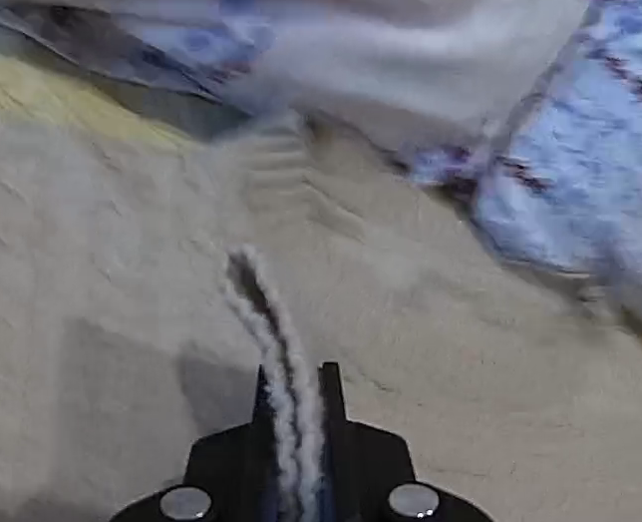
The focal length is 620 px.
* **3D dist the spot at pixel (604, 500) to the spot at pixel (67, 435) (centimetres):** 23.7
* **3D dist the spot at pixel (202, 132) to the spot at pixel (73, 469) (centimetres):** 11.9
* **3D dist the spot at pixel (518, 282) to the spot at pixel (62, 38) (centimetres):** 21.4
